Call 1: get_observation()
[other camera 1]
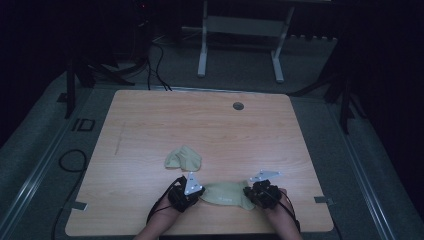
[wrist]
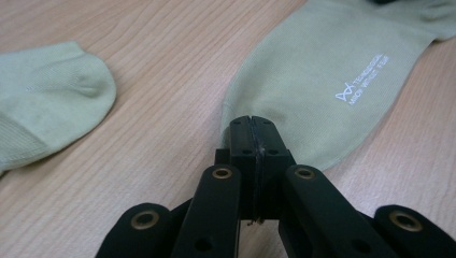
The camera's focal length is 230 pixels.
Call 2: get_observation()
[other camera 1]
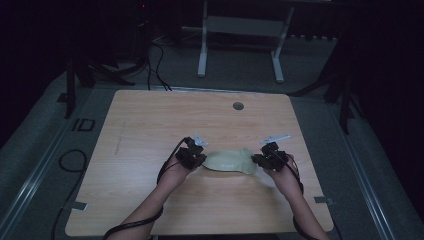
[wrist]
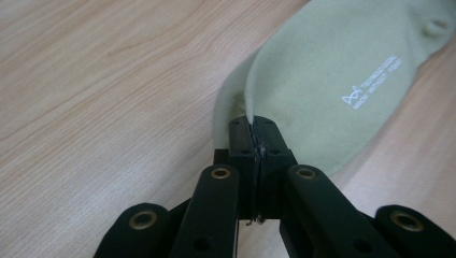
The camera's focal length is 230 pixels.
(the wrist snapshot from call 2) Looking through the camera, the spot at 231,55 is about 17.1 cm away.
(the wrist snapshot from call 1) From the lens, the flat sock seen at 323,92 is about 11.3 cm away.
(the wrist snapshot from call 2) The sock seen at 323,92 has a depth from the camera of 13.1 cm.
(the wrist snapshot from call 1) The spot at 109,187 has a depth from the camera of 10.8 cm.
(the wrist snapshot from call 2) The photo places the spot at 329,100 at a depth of 13.0 cm.
